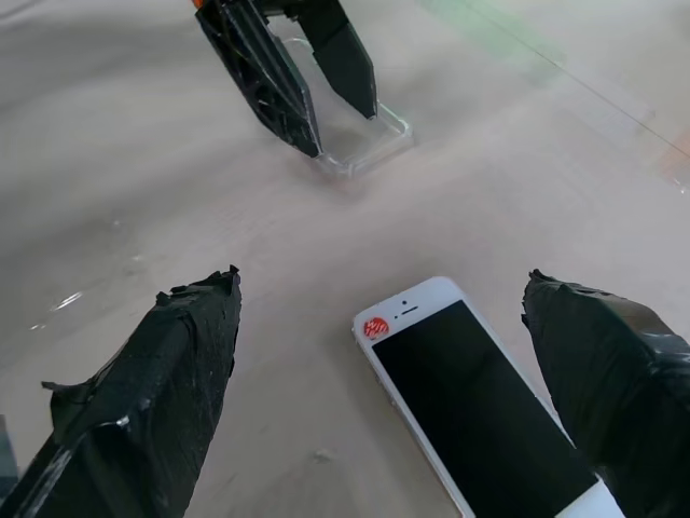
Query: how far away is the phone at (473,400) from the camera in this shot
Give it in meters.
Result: 0.172
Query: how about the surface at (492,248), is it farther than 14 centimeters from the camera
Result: yes
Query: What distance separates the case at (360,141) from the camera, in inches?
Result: 10.1
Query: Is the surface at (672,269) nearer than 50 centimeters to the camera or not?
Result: yes
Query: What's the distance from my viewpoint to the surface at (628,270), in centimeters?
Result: 21.2
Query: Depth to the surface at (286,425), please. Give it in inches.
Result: 6.7
